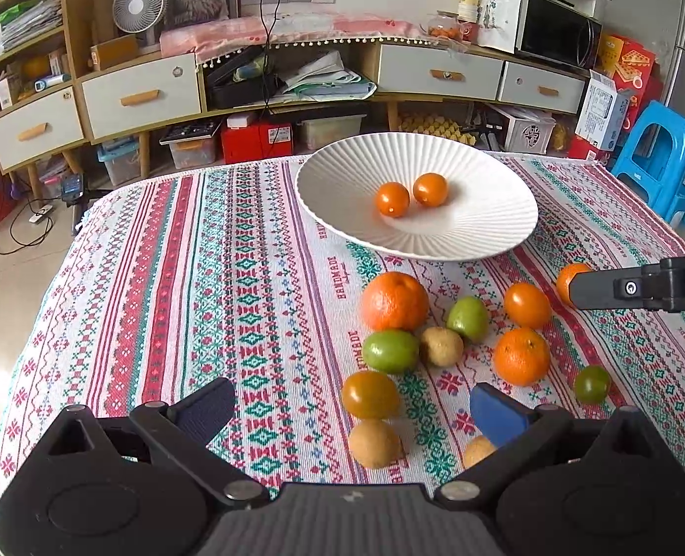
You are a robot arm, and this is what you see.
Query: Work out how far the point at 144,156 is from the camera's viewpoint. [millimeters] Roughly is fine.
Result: Around 1019 mm.
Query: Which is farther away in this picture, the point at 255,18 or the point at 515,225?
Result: My answer is the point at 255,18.
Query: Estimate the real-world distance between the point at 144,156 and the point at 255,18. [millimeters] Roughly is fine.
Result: About 554 mm.
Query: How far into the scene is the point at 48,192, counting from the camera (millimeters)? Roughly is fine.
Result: Maybe 942 mm.
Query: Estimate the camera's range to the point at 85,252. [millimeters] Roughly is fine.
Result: About 300 mm.
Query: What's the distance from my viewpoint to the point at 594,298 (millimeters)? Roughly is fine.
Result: Looks like 145 mm.
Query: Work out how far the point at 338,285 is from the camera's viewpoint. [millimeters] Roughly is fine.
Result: I'd say 271 mm.
